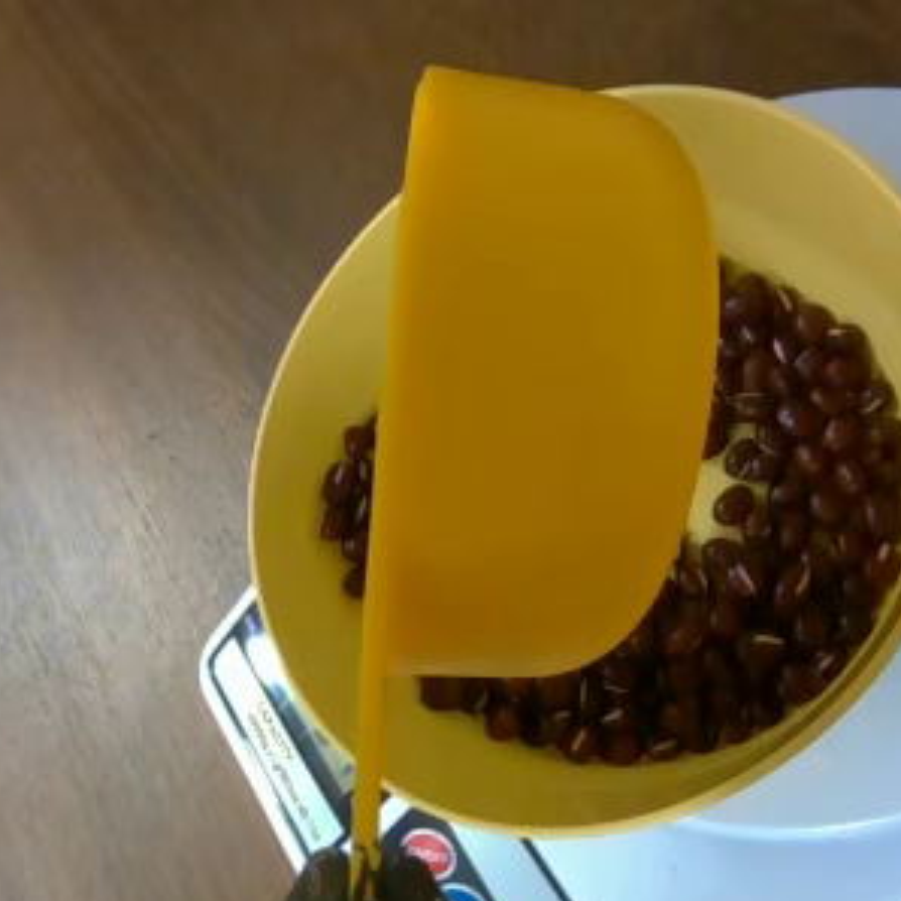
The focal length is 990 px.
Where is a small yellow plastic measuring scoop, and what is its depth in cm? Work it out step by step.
Pixel: (551, 337)
Endpoints: (376, 477), (686, 508)
Span in pixels = √((686 - 376)² + (508 - 477)²) = 312 px
Real span ≈ 3.1 cm
Depth = focal length · real span / span in pixels = 990 · 3.1 / 312 = 9.8 cm
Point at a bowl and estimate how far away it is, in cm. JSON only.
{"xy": [820, 225], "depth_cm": 16.2}
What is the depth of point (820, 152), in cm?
14.8
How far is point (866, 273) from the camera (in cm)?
15.9
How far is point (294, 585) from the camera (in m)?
0.181
